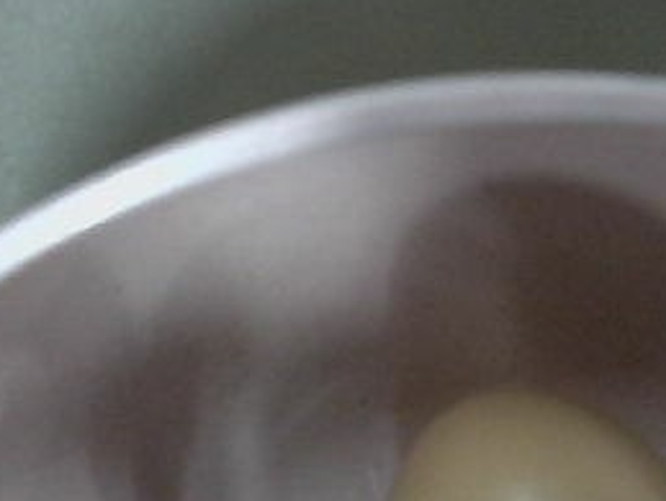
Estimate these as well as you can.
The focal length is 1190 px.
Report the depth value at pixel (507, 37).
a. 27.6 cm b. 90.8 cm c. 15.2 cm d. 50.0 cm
c. 15.2 cm
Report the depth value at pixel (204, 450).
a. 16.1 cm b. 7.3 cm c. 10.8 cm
a. 16.1 cm
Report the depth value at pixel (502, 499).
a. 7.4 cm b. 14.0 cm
b. 14.0 cm
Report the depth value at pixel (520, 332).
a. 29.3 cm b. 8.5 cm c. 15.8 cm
c. 15.8 cm
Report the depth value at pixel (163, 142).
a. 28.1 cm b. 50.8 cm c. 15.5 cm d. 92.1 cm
c. 15.5 cm
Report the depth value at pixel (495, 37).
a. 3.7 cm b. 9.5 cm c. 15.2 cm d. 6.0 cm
c. 15.2 cm
